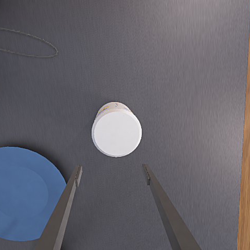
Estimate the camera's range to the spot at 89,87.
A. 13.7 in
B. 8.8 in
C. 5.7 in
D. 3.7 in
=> A. 13.7 in
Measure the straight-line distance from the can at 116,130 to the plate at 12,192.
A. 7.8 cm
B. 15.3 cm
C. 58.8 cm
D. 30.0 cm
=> D. 30.0 cm
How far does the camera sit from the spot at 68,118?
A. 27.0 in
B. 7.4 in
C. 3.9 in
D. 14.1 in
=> D. 14.1 in
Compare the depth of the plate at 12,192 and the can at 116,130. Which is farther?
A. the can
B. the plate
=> B. the plate
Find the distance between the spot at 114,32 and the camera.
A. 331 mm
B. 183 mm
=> A. 331 mm
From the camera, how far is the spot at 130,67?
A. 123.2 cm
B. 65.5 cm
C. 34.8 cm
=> C. 34.8 cm
